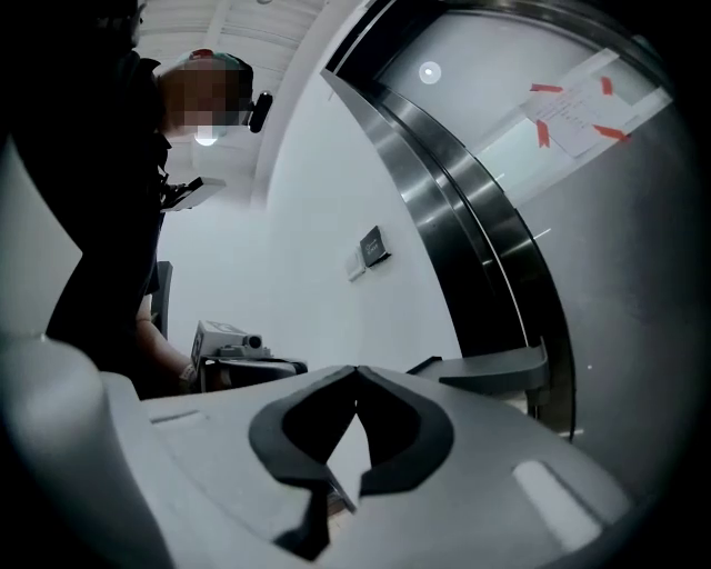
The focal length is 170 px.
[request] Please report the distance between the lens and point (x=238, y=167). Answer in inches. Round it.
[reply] About 88 in.
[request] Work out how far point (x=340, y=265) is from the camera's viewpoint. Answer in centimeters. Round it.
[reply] About 59 cm.
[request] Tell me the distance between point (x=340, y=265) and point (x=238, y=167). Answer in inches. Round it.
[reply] About 130 in.
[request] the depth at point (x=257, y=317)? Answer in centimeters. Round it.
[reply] About 185 cm.
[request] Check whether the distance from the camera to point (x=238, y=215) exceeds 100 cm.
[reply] Yes.
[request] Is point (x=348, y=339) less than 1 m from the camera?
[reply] Yes.
